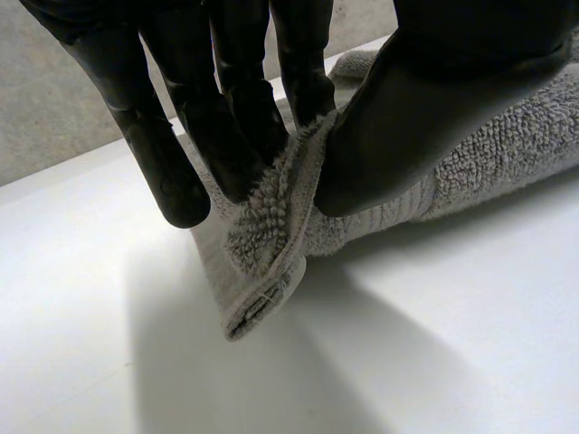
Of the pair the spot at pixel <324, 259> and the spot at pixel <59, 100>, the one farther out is the spot at pixel <59, 100>.
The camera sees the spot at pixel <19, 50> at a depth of 50 centimetres.
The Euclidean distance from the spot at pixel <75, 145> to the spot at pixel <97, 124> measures 5 centimetres.
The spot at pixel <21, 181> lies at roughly 54 centimetres from the camera.
